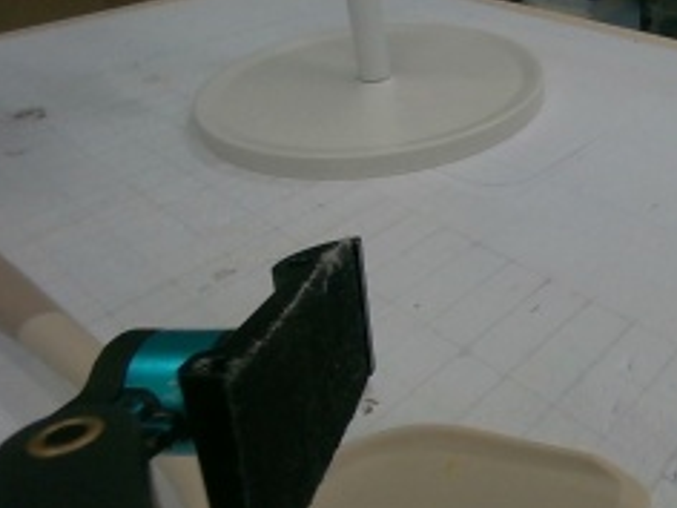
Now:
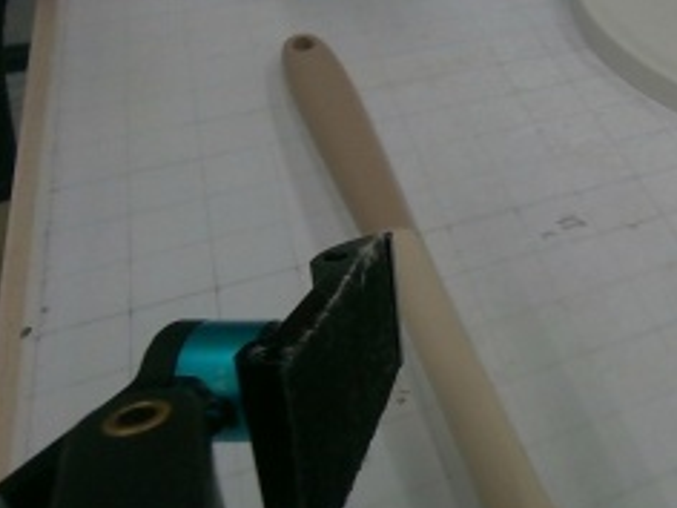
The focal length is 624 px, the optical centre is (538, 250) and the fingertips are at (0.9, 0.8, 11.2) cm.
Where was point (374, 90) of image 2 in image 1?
[18, 245]
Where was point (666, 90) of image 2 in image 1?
[290, 165]
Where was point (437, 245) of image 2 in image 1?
[101, 329]
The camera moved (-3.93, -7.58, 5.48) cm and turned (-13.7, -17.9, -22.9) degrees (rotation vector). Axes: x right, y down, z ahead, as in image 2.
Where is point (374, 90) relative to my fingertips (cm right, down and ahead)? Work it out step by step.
Match in image 1: (18, 245)
Lens distortion: small
With the camera's turn undone = (18, 245) rotated by (13.7, 17.9, 22.9) degrees = (326, -37)
Parallax in y = -37 - 90 = -127 px
Pixels from centre = -37 - 250 = -287 px
Depth = (focal length * move down - pixels from centre * move ahead) / parallax = (624 * (-7.58) - (-287) * 5.48) / (-127) = (-4729.92 - (-1572.76)) / (-127) = -3157.16 / (-127) = 24.9 cm
Right of the camera = (x - centre x) * depth / focal length = (374 - 538) * 24.9 / 624 = -6.5 cm
Down from the camera = (y - centre y) * depth / focal length = (90 - 250) * 24.9 / 624 = -6.4 cm
Offset = (right, down, depth) - fingertips = (-6.5, -6.4, 24.9) - (0.9, 0.8, 11.2) = (-7.4, -7.2, 13.7) cm
Between the fingers? no
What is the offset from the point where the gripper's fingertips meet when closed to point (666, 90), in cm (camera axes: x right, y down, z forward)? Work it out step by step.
Match in image 1: (290, 165)
Lens distortion: small
With the camera's turn undone = (290, 165) rotated by (13.7, 17.9, 22.9) degrees = (565, -37)
Parallax in y = -37 - 90 = -127 px
Pixels from centre = -37 - 250 = -287 px
Depth = (focal length * move down - pixels from centre * move ahead) / parallax = (624 * (-7.58) - (-287) * 5.48) / (-127) = (-4729.92 - (-1572.76)) / (-127) = -3157.16 / (-127) = 24.9 cm
Right of the camera = (x - centre x) * depth / focal length = (666 - 538) * 24.9 / 624 = 5.1 cm
Down from the camera = (y - centre y) * depth / focal length = (90 - 250) * 24.9 / 624 = -6.4 cm
Offset = (right, down, depth) - fingertips = (5.1, -6.4, 24.9) - (0.9, 0.8, 11.2) = (4.2, -7.2, 13.7) cm
Between the fingers? no
